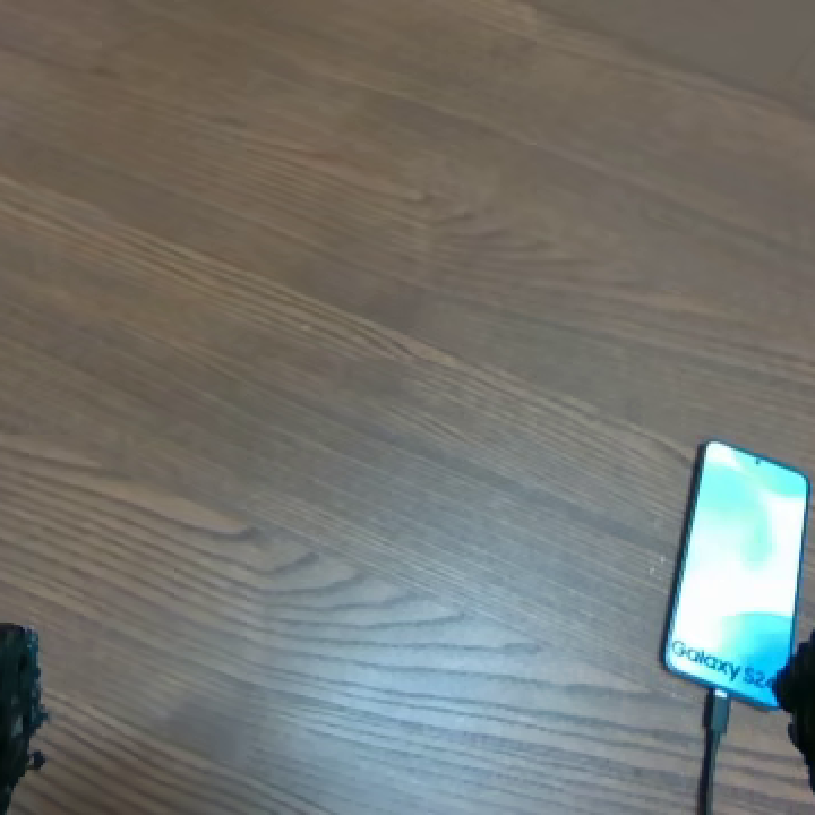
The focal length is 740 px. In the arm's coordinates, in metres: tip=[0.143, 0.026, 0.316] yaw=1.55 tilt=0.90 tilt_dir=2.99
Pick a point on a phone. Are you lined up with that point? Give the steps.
Phone: pixel (736, 592)
Going straight down, the gripper lands at: (286, 724)
Gap right in the image: about 0.268 m
Gap up in the image: about 0.080 m
Image right, in the arm's axes = (cos(yaw), sin(yaw)) = (cos(1.55), sin(1.55)) = (0.021, 1.000)
Image up, in the arm's axes = (-sin(yaw), cos(yaw)) = (-1.000, 0.021)
Move = gap right * image right + gap up * image up = 0.268 * (0.021, 1.000) + 0.080 * (-1.000, 0.021) = (-0.074, 0.270) m
Goal = tip + move = (0.143, 0.026) + (-0.074, 0.270) = (0.069, 0.296) m
Length of the move = sqrt((-0.074)^2 + 0.270^2) = 0.280 m
Lined up (within 0.02 m)? 0.280 >= 0.02, so no
